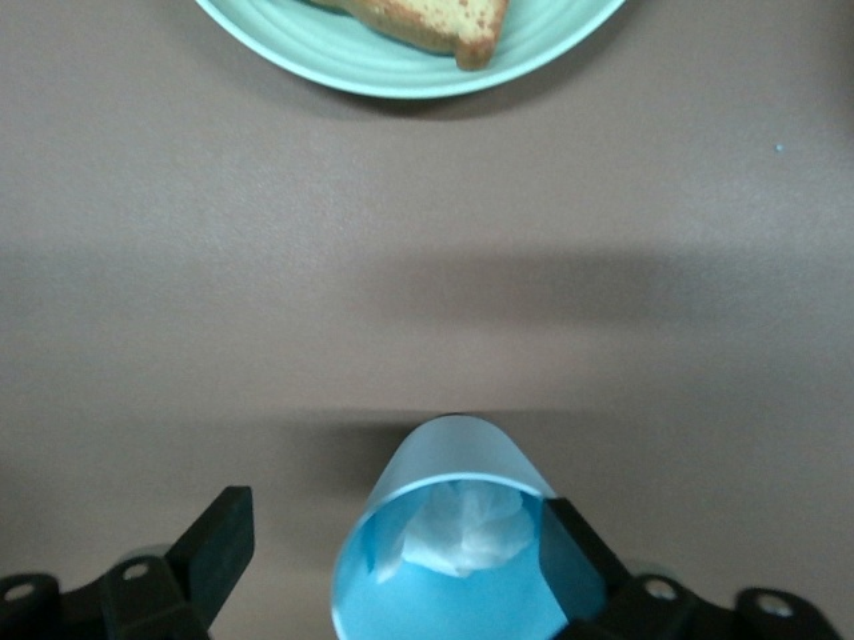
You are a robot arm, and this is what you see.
1. Which way should I jog the tool to line it up with the plate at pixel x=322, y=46, left or right?
left
2. Suppose you drive the end effector forward by 70 mm. Would you still come up short of the plate?
Nope
